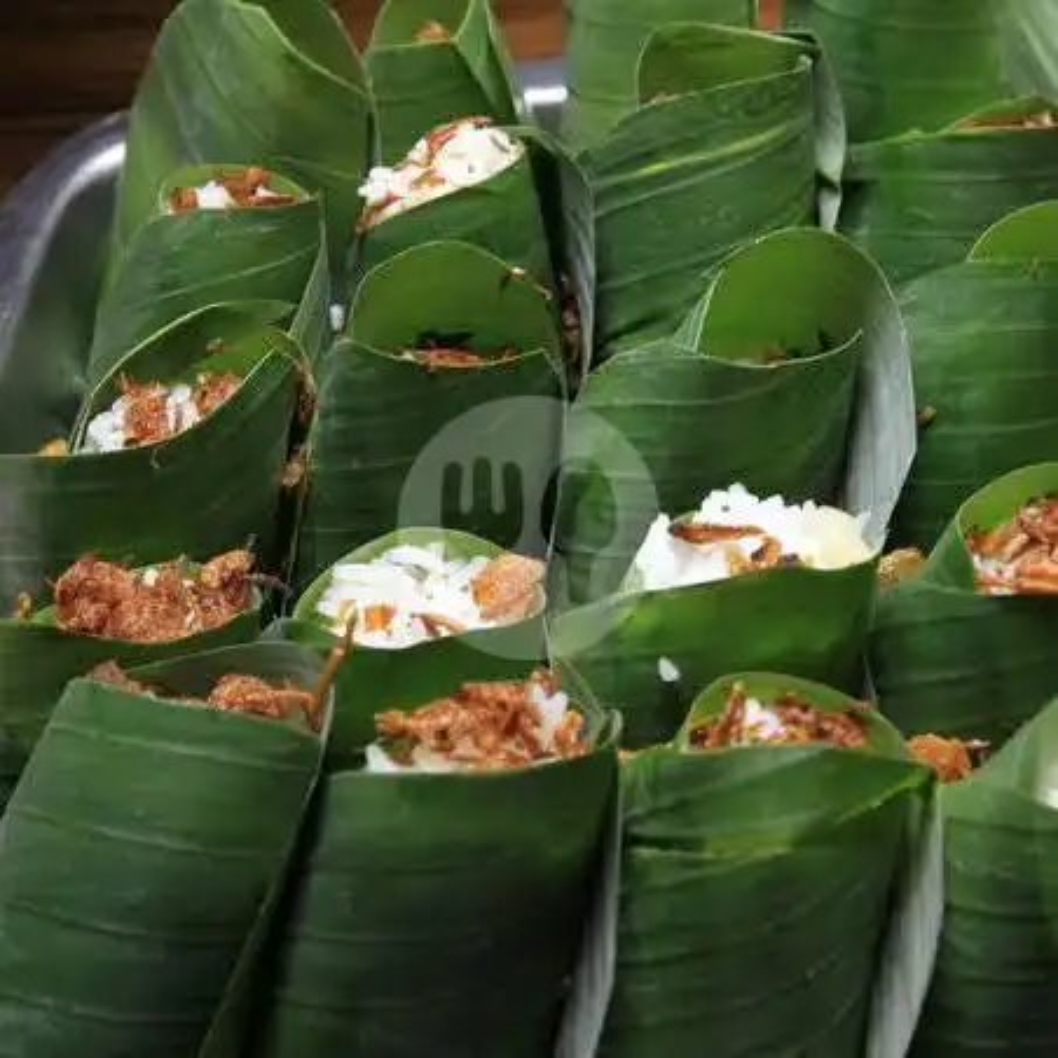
**Question:** Looking at the picture, what's the actual width of the cone-shaped banana leaf wrapper at pixel (441, 900)?
**Answer:** 0.077 meters

**Question:** Estimate the distance from the camera to the banana leaf wrapped rice packet at pixel (724, 607).
**Answer:** 0.743 meters

**Question:** Quick check: how far is the cone-shaped banana leaf wrapper at pixel (441, 900) from the banana leaf wrapped rice packet at pixel (724, 607)?
**Answer:** 0.112 meters

**Question:** Depth reading at the cone-shaped banana leaf wrapper at pixel (441, 900)?
**Answer:** 0.695 meters

